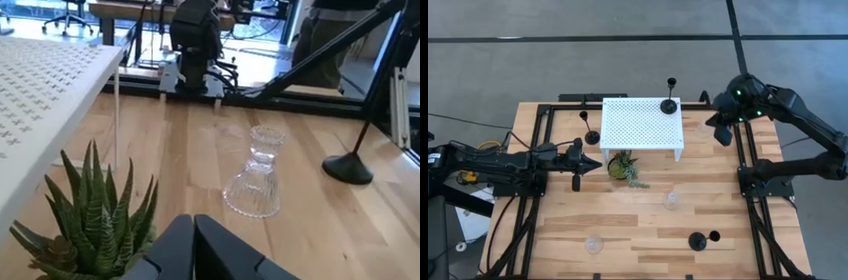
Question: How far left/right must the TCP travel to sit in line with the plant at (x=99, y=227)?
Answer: 5 cm to the left

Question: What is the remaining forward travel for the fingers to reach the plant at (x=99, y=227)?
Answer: 9 cm

